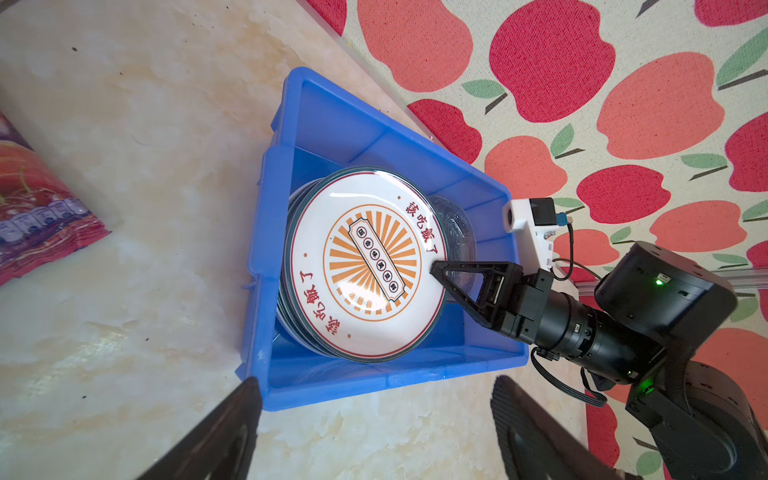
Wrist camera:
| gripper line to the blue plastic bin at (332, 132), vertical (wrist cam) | up: 2.0 in |
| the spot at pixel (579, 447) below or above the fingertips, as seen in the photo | below |
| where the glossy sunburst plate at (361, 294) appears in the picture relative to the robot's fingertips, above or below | above |
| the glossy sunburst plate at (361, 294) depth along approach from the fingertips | 5.9 in |
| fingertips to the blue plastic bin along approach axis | 9.6 in |
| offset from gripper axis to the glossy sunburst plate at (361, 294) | left: 0.6 in, down: 3.1 in |
